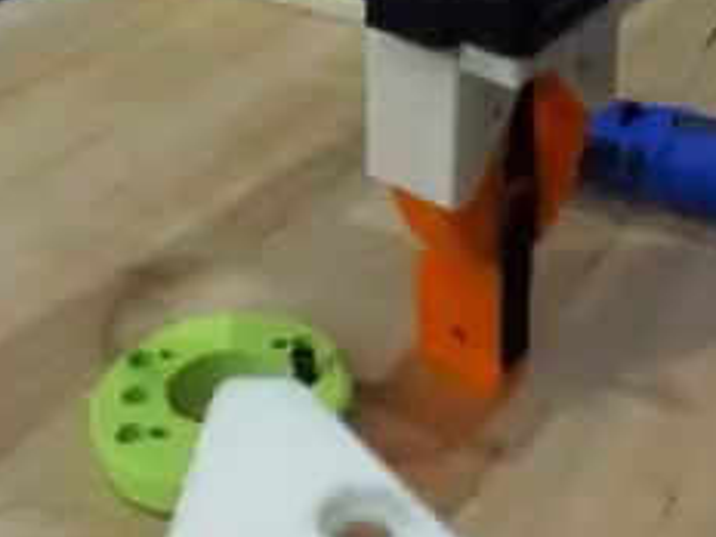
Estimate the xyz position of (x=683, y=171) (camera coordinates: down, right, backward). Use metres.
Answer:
(-0.043, 0.144, -0.483)

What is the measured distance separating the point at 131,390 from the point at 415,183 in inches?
5.46

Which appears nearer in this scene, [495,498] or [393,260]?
[495,498]

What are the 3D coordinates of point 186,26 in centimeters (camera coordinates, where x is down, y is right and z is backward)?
(-14.9, -10.3, -70.4)

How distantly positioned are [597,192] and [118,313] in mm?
222

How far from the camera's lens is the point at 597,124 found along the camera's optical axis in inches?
20.03

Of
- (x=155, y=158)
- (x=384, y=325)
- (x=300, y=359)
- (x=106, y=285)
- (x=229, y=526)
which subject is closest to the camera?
(x=229, y=526)

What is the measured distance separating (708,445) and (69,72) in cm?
43.0

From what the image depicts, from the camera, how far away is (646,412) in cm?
40.4

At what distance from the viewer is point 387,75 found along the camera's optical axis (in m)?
0.313

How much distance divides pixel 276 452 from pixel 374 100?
0.185 metres

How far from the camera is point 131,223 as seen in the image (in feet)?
1.732

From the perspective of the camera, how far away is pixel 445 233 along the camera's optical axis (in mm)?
380

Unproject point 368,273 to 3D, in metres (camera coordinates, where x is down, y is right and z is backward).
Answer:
(0.002, 0.005, -0.485)

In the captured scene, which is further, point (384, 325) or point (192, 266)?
point (192, 266)

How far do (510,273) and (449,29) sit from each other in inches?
5.06

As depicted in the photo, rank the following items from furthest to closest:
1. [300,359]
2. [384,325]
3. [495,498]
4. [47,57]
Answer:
[47,57] → [384,325] → [300,359] → [495,498]

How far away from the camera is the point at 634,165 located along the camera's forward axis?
19.53 inches

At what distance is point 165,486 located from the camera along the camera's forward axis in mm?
370

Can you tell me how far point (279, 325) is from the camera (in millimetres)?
426

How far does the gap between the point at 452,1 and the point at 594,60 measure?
8.7 cm

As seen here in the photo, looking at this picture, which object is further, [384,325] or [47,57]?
[47,57]

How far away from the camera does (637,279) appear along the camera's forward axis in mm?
468
